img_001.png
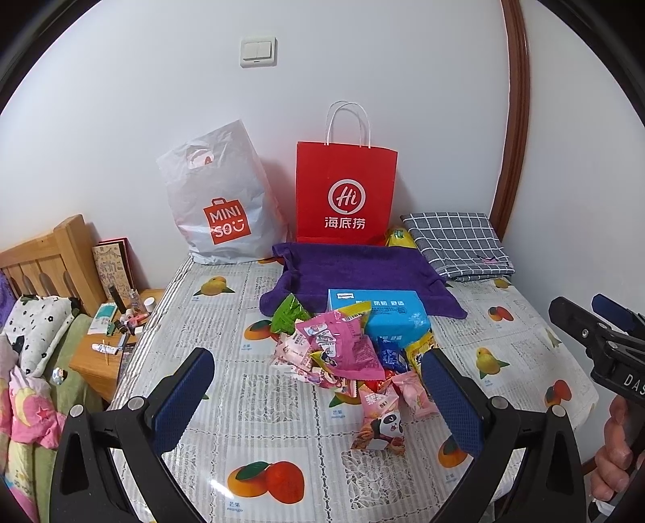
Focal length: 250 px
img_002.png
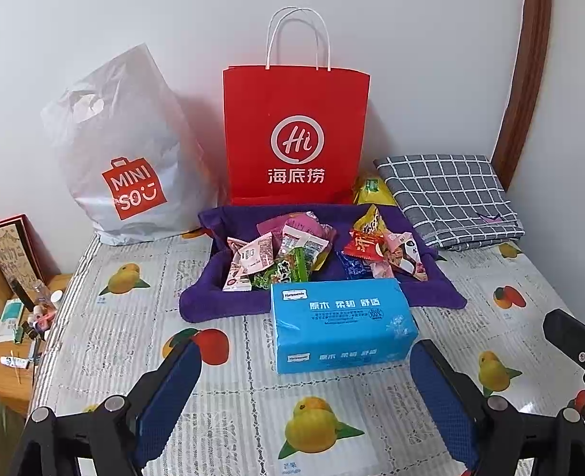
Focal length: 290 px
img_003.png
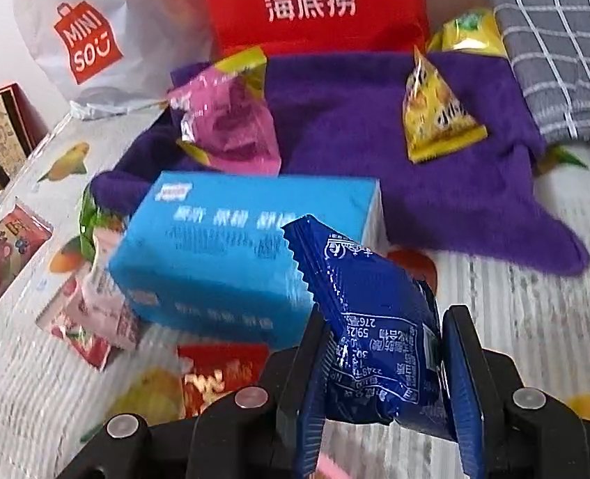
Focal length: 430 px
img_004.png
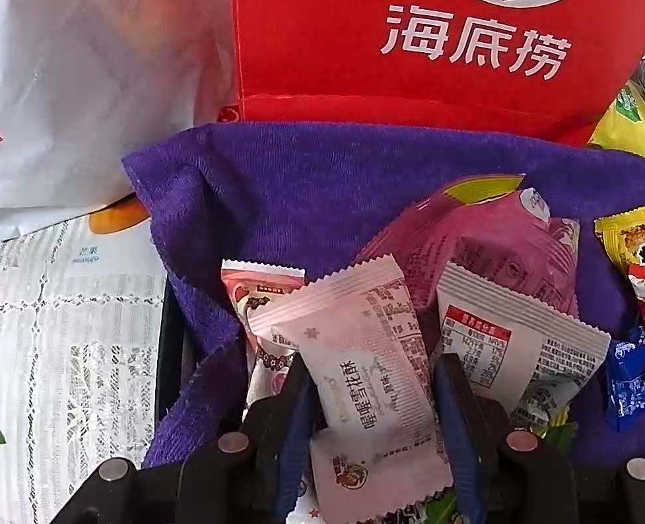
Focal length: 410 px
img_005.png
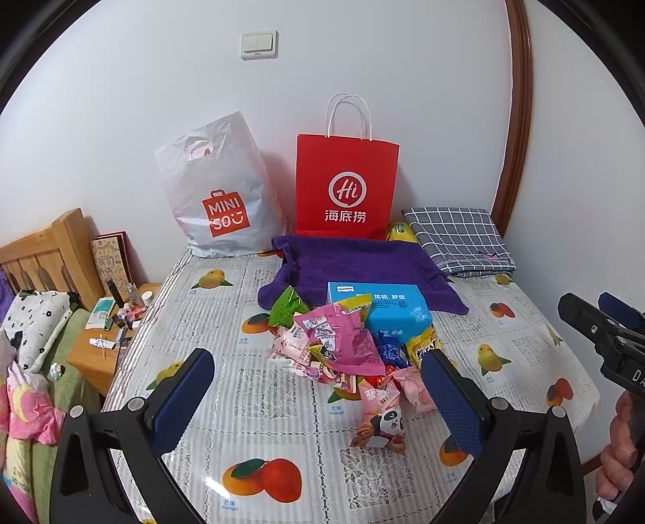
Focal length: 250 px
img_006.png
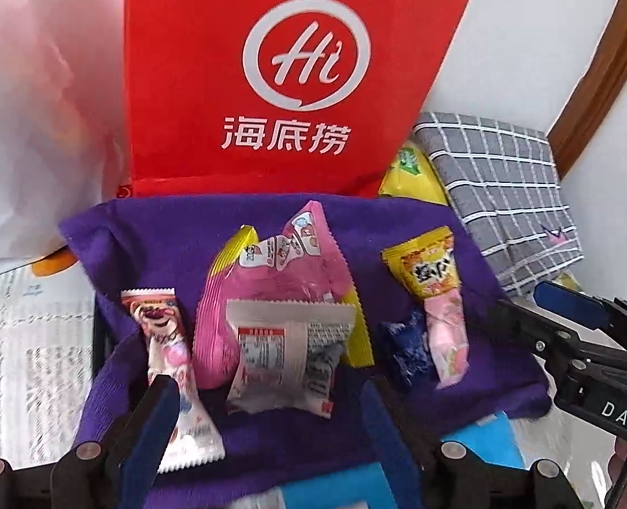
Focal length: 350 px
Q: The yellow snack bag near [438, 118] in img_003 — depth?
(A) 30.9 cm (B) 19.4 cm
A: (A)
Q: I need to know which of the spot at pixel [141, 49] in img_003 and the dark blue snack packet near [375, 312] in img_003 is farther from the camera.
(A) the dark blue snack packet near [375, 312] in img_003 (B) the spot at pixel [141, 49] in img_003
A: (B)
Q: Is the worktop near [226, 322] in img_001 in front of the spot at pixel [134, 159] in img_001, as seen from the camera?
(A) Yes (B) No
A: (A)
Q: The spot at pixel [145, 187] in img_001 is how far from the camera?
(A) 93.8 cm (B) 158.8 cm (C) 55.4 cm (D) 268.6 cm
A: (C)
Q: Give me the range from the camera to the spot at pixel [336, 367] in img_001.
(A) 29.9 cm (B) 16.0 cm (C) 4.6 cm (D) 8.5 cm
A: (A)
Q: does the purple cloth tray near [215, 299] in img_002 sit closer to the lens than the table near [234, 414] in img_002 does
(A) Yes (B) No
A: (B)
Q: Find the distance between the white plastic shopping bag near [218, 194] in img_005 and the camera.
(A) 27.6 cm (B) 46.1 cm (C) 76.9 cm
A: (B)
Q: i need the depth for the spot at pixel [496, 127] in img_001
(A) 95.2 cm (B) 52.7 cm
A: (B)
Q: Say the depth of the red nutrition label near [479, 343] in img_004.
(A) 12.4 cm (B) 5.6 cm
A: (A)
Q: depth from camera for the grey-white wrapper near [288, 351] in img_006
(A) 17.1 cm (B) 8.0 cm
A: (A)
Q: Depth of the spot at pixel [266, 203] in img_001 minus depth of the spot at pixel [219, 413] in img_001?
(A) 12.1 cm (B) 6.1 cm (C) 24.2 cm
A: (C)
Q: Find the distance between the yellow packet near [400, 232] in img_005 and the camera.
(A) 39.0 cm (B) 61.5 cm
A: (B)
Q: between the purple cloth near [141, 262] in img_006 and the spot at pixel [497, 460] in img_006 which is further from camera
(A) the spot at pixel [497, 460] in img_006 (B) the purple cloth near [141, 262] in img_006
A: (B)
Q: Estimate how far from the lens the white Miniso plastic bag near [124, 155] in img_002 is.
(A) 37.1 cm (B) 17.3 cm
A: (A)
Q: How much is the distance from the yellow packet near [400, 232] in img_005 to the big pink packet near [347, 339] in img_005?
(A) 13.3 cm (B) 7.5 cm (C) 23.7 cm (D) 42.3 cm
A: (D)
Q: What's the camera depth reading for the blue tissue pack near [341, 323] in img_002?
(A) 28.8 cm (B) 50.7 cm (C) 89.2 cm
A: (A)
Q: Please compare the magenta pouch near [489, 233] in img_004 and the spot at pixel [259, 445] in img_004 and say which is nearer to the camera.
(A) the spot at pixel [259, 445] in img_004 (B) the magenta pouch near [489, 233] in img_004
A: (A)
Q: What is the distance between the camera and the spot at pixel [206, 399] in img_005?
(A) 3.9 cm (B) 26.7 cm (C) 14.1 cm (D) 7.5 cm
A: (B)
